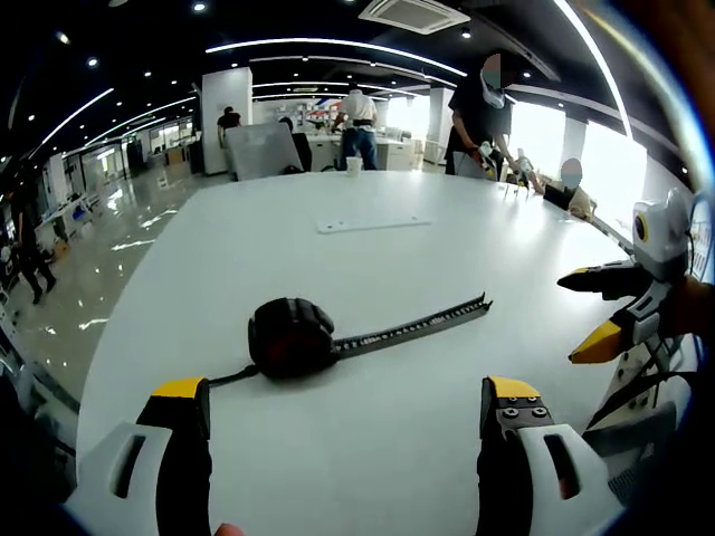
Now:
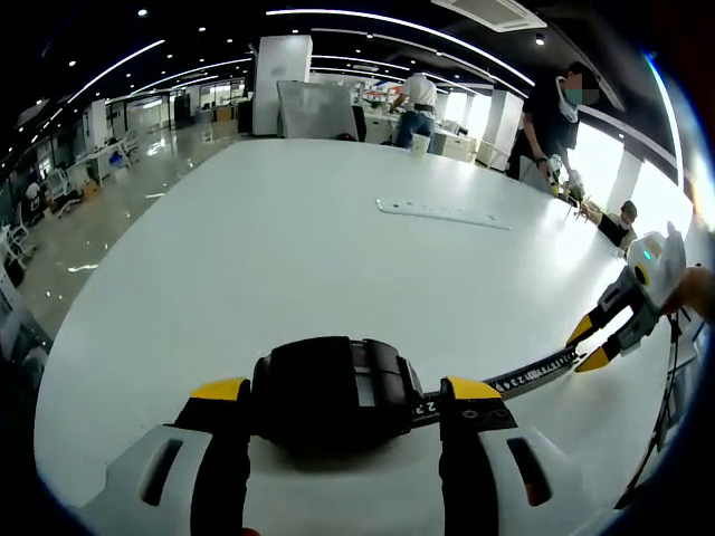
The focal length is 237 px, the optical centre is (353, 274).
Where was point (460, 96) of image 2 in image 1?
[400, 101]
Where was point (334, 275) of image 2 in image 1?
[290, 283]
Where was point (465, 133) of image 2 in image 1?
[408, 137]
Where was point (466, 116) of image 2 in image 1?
[408, 119]
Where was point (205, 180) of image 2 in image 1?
[181, 230]
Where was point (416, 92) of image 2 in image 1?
[353, 109]
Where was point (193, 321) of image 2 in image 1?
[205, 326]
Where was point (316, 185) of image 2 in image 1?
[270, 222]
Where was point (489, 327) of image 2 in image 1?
[402, 297]
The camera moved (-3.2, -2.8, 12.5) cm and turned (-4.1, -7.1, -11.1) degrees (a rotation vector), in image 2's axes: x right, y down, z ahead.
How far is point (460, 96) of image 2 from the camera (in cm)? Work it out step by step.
Same point in image 1: (400, 101)
Lens distortion: too large to triangulate
Depth by eye ≈ 422.7 cm
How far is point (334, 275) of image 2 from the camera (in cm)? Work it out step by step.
Same point in image 1: (290, 283)
Lens distortion: small
With the camera's turn undone = (290, 283) rotated by (4.1, 7.1, 11.1) degrees = (321, 257)
Parallax in y = 257 − 275 = -18 px
Pixels from centre = 257 − 274 = -17 px
Depth = (focal length × move down − pixels from centre × move ahead) / parallax = (237 × (-2.8) − (-17) × 12.5) / (-18) = (-663.6 − (-212.5)) / (-18) = -451.1 / (-18) = 25.1 cm
